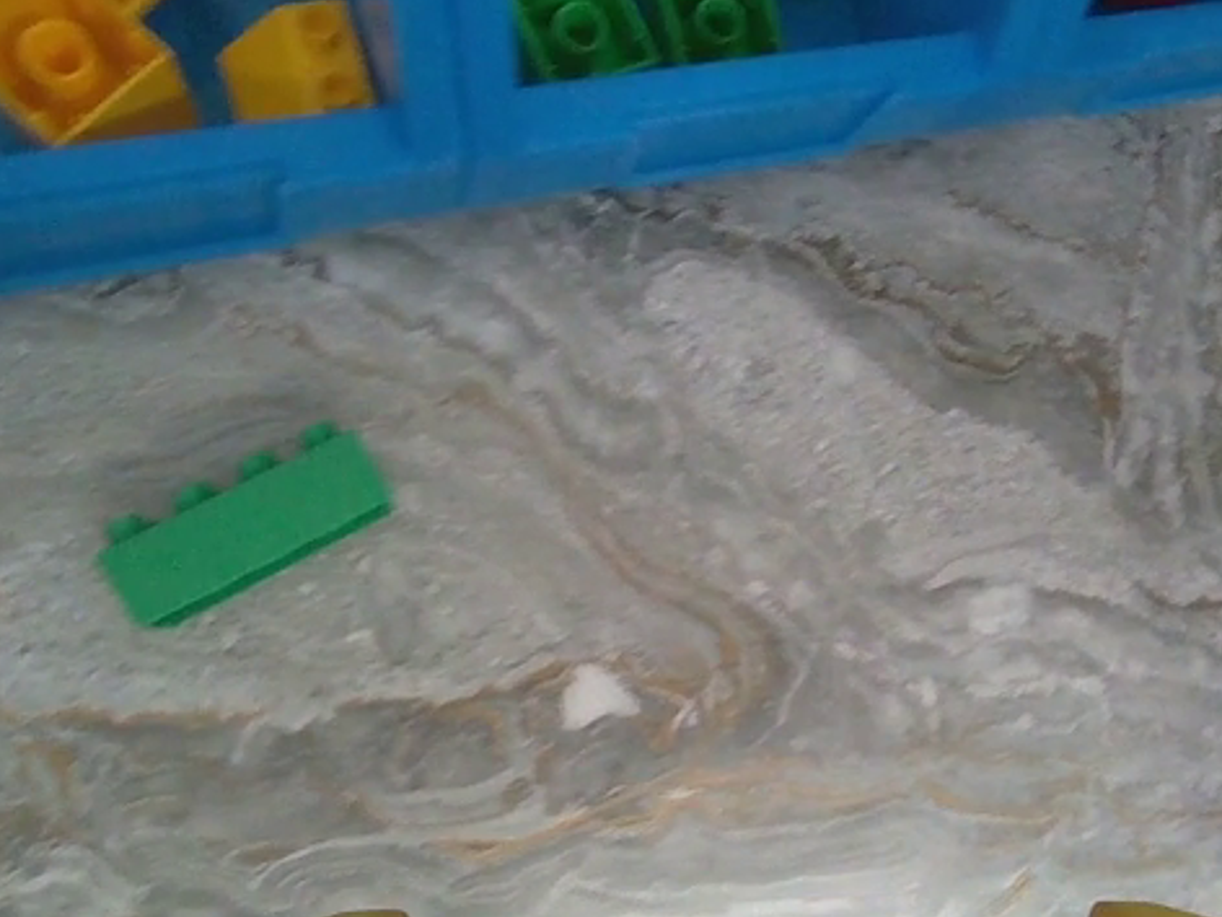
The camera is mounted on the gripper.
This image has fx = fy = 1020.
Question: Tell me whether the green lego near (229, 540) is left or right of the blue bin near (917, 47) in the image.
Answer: left

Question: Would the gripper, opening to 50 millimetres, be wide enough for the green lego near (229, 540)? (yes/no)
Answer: yes

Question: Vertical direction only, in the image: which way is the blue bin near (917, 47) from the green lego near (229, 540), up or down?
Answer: up

